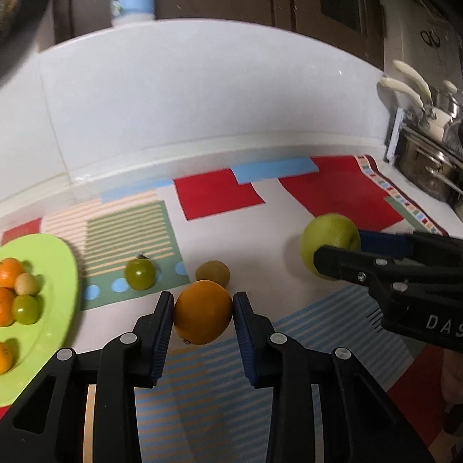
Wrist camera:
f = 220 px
Operator: gripper aperture needed for the green tomato at pixel (141, 270)? I need it in inches. Return JSON.
Robot: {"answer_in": 1.1}
Operator: What's the distance from my viewpoint to the yellow-green fruit at pixel (214, 270)? I need it in inches. Return JSON.
Robot: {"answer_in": 6.7}
Operator: what is distance of the green tomato at pixel (141, 270) to the camera
I need it in inches. Return JSON.
Robot: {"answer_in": 6.9}
